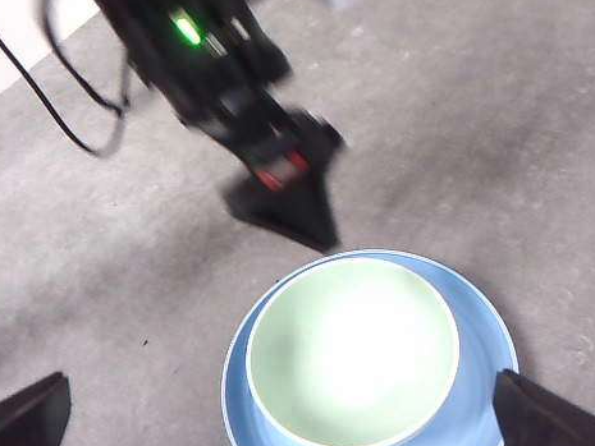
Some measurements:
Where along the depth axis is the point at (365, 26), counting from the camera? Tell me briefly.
68.9 cm or so.

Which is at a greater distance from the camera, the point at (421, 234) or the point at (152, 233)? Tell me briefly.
The point at (152, 233), I'd say.

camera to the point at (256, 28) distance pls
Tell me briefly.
Roughly 28.7 cm from the viewpoint.

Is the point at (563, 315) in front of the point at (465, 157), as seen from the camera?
yes

